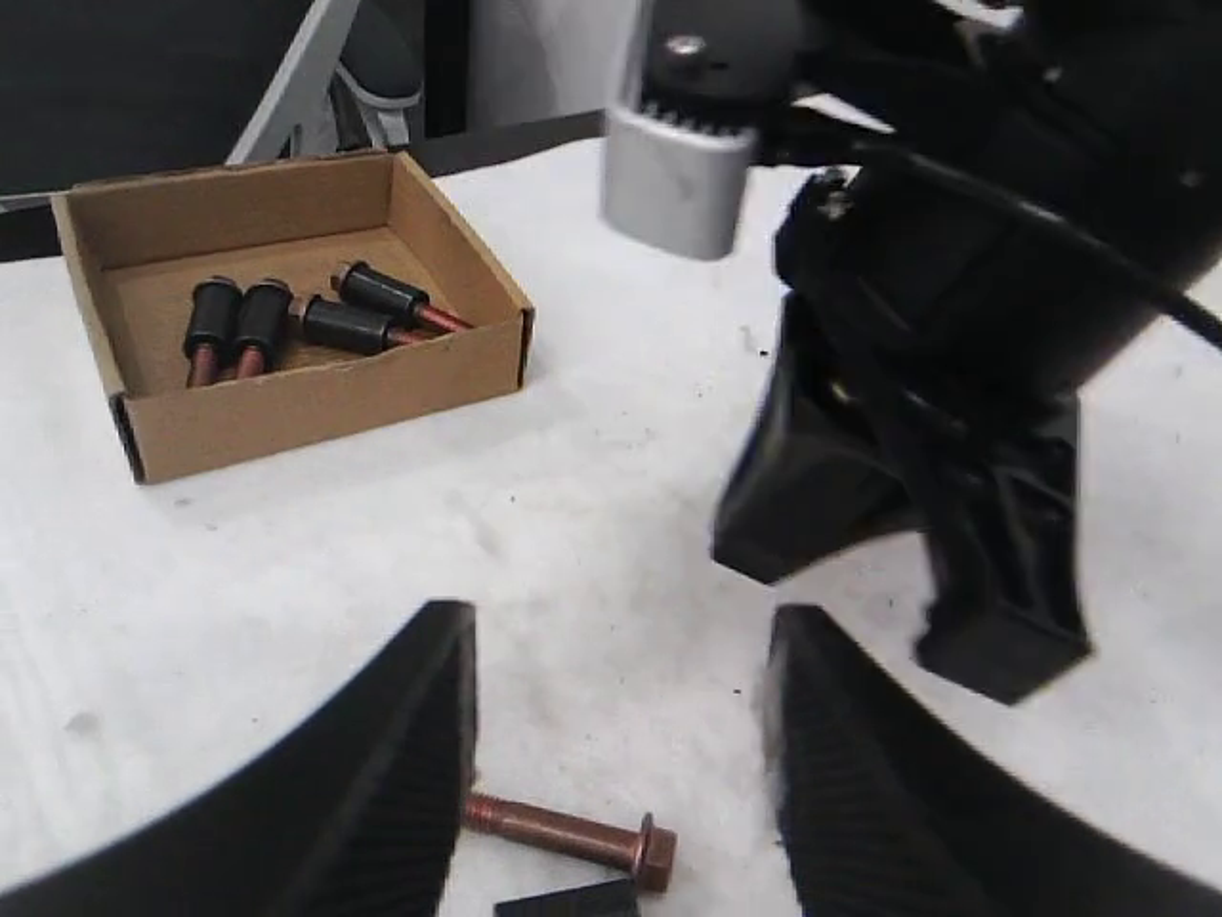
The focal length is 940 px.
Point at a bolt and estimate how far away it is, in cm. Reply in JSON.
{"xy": [568, 833], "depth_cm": 24.1}
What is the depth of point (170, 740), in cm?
26.1
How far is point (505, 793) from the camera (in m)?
0.26
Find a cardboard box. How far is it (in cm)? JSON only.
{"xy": [468, 258], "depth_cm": 40.7}
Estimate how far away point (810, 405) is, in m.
0.20
